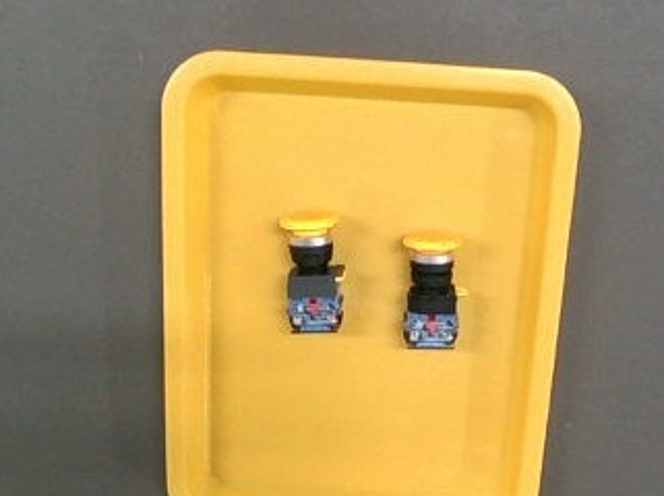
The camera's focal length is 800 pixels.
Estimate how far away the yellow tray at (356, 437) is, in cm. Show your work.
Actual span ~ 26.4 cm
Opposite edges: (164, 288), (559, 313)
Span in the image = sqrt((559 - 164)**2 + (313 - 288)**2) = 396 px
Depth = focal length * actual span / span in the image = 800 * 26.4 / 396 = 53.3 cm
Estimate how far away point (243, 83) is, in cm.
51.3
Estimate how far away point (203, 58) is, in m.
0.497
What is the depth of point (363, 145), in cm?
53.5
